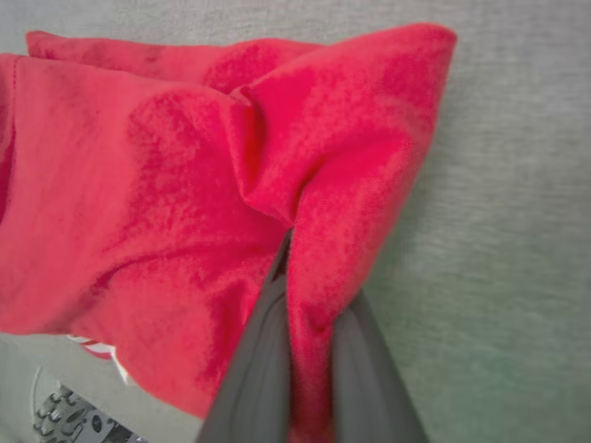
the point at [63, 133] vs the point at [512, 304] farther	The point at [63, 133]
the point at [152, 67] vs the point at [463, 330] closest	The point at [463, 330]
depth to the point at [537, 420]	0.09 m
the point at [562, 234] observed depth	0.09 m
